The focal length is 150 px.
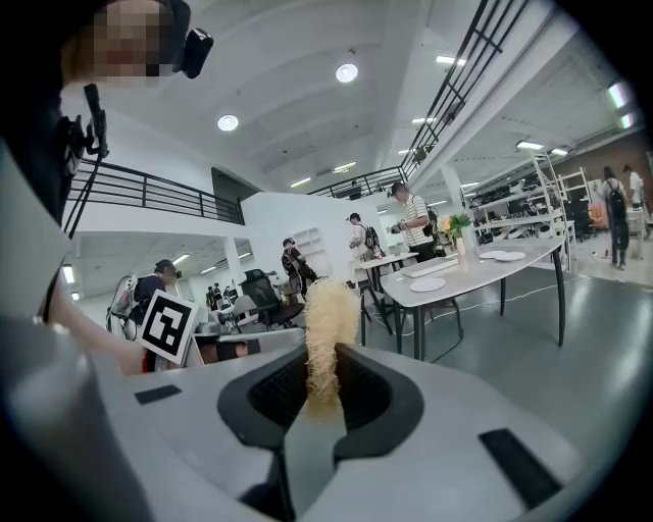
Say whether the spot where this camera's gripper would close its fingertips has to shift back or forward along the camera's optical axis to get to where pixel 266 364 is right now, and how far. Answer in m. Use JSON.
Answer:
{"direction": "back", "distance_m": 0.039}

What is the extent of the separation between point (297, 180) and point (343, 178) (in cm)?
185.1

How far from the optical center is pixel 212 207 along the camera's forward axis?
3170 millimetres

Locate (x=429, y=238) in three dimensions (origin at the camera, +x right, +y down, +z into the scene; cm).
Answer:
(127.3, -31.8, 171.2)

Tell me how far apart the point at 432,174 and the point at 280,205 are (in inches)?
169.82

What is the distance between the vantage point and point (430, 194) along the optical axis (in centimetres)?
435.6

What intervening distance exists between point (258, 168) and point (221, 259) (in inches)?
152.94

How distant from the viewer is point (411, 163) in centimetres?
414.2

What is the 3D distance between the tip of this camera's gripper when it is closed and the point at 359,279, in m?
3.968

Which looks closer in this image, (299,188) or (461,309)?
(461,309)

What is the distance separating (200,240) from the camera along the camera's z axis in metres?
3.056

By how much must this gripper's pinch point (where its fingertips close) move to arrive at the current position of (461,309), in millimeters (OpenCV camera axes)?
(1528, 470, 1271)

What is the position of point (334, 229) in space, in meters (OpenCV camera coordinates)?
(0.179, -0.891, 4.026)

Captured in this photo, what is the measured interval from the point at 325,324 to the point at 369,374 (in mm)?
49

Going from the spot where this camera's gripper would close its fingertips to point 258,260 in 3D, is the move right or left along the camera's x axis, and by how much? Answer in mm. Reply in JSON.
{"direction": "left", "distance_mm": 1974}

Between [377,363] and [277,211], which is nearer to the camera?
[377,363]

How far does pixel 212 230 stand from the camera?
10.402ft

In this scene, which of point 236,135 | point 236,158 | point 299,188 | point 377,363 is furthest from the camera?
point 299,188

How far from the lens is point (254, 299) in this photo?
6.254ft

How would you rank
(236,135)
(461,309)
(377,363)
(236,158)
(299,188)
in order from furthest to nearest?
(299,188) → (236,158) → (236,135) → (461,309) → (377,363)

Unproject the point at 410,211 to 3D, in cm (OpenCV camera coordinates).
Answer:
(102.8, -64.1, 171.3)

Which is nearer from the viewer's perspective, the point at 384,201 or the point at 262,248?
the point at 262,248

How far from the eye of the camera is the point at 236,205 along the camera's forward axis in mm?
4103

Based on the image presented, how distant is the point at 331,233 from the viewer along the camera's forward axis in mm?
4027

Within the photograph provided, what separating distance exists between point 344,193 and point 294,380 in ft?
19.464

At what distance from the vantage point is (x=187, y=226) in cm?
255.3

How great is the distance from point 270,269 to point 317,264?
134.5 centimetres
